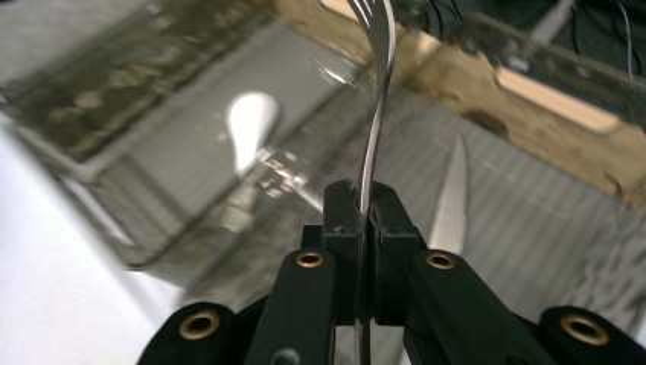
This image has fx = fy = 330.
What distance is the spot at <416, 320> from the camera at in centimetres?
roughly 7.2 centimeters

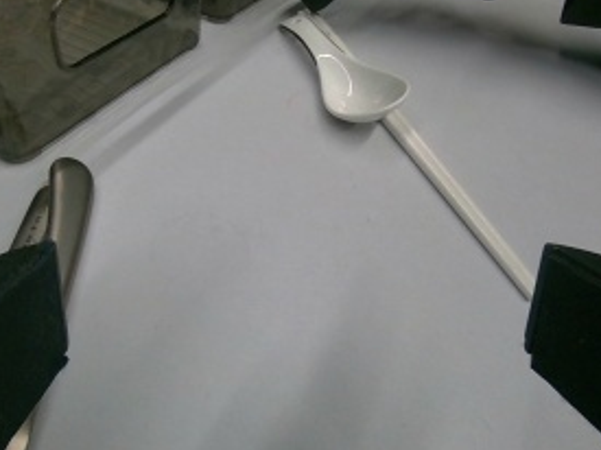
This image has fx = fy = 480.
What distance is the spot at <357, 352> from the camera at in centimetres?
roughly 17.4 centimeters

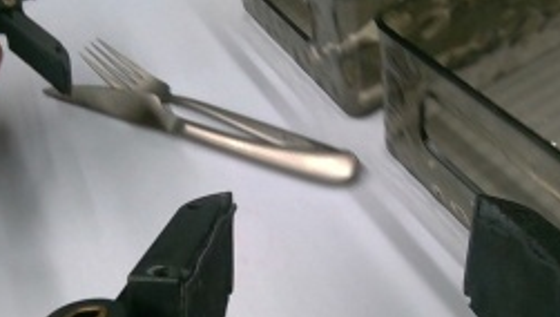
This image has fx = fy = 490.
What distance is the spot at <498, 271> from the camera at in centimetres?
roughly 8.6 centimeters

